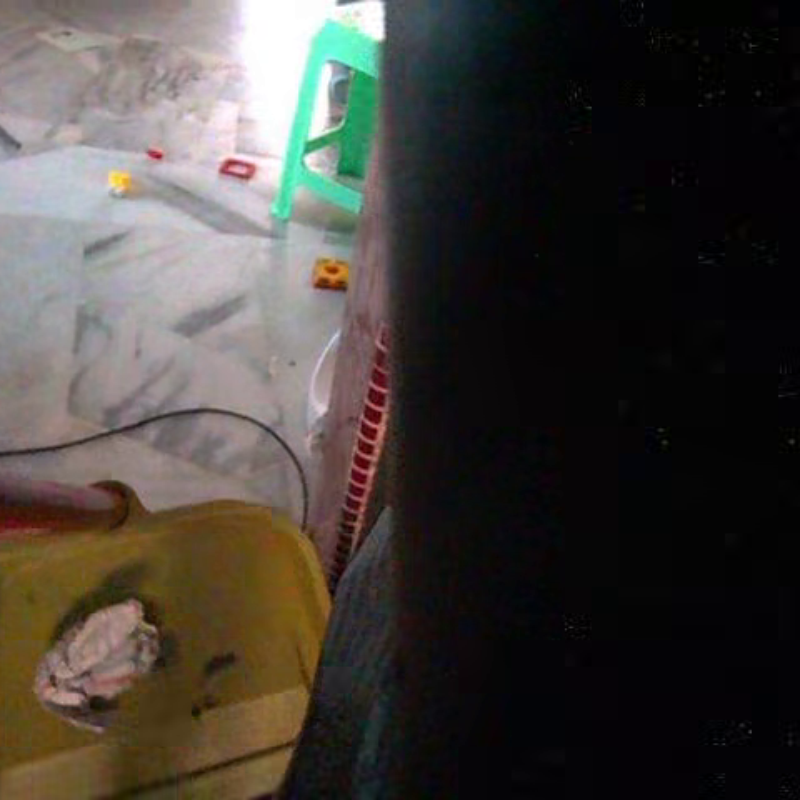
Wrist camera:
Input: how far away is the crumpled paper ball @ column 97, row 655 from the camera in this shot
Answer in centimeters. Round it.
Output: 58 cm
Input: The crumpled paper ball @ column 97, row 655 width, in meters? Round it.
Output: 0.07 m
